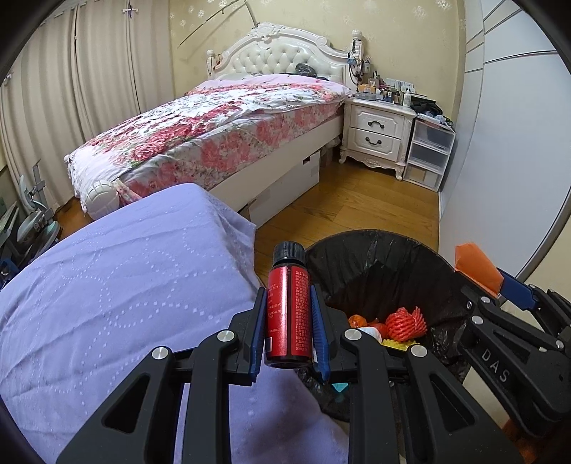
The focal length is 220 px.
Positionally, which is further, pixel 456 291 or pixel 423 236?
pixel 423 236

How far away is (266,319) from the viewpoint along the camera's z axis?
0.320ft

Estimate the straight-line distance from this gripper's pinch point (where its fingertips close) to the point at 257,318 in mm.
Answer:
44

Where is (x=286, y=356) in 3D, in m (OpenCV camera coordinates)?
(-0.001, 0.049, 0.083)

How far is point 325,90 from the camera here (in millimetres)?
1136

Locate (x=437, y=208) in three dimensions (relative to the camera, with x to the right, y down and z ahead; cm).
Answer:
(103.3, -21.8, 125.8)

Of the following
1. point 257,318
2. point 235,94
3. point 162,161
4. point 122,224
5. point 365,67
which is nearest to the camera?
point 257,318

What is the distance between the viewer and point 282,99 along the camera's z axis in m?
0.889

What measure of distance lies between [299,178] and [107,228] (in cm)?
112.0

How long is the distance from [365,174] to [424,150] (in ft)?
1.693

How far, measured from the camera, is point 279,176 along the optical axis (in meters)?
1.057

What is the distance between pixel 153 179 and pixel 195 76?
9.350 feet

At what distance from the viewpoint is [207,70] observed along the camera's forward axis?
6.594ft

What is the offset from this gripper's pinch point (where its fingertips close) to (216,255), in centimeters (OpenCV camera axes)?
(-6.5, -2.0, 6.2)

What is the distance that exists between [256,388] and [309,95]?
1.296 m

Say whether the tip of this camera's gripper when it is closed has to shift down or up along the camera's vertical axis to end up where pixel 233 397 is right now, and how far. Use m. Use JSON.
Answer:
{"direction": "down", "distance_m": 0.062}

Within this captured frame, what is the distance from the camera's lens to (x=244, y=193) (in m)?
0.873

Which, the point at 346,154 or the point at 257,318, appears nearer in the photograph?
the point at 257,318

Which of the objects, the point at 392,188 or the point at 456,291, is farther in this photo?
the point at 392,188

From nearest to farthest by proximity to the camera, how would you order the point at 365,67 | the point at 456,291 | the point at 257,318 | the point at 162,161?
the point at 257,318 < the point at 456,291 < the point at 162,161 < the point at 365,67

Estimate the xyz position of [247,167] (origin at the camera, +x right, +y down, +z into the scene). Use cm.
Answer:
(-16.1, -28.3, 82.5)

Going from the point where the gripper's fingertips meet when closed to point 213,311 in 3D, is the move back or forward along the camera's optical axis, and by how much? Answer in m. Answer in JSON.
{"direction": "forward", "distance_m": 0.021}

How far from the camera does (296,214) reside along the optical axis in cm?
122.8

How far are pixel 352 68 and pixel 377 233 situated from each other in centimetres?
181.0

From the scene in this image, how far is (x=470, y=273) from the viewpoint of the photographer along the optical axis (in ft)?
0.405

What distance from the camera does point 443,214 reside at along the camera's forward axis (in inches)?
43.15

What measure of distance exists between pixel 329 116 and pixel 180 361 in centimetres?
147.4
